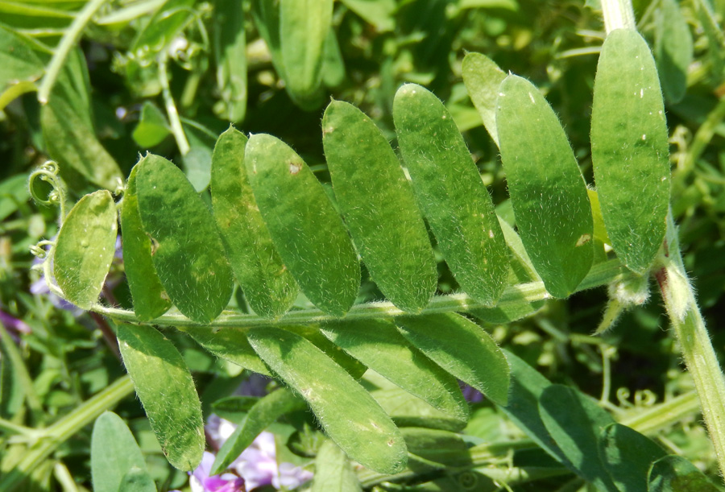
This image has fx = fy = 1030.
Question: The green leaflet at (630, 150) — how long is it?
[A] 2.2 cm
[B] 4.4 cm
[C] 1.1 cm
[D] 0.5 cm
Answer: A

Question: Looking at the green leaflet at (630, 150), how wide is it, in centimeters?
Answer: 0.7 cm

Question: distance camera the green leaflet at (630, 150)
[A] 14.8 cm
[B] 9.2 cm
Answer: B

